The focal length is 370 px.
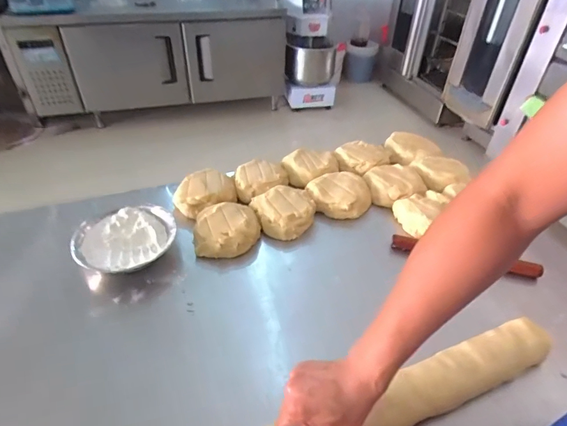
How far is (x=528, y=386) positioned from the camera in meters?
0.555

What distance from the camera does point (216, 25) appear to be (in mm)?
2526

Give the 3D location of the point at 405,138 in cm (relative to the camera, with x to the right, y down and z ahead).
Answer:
(34.7, -21.1, 105.5)

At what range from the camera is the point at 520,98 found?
1996mm

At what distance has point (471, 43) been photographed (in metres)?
2.419

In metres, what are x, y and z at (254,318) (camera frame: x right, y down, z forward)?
(-0.050, 0.182, 0.642)

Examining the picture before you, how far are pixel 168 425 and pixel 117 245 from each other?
0.359 meters

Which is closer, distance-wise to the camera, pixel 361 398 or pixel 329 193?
pixel 361 398

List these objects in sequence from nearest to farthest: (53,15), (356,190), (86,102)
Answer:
(356,190), (53,15), (86,102)

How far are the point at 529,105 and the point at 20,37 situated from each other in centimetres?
276.2

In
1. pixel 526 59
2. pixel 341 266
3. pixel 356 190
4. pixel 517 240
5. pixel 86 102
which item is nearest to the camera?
pixel 517 240

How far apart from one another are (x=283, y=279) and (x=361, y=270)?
0.524ft

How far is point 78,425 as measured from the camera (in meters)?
0.477

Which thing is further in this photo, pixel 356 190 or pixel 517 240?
pixel 356 190

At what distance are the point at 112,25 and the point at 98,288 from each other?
7.100ft

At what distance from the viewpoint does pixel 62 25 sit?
2178 mm

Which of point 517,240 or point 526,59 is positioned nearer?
point 517,240

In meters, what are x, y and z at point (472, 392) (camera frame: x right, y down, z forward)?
(0.265, 0.251, 0.520)

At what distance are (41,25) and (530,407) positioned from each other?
8.960ft

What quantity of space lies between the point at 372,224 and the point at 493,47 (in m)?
2.227

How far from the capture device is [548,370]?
1.839 ft

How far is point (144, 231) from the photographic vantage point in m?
0.755

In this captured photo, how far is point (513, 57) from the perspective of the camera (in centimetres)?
211.6
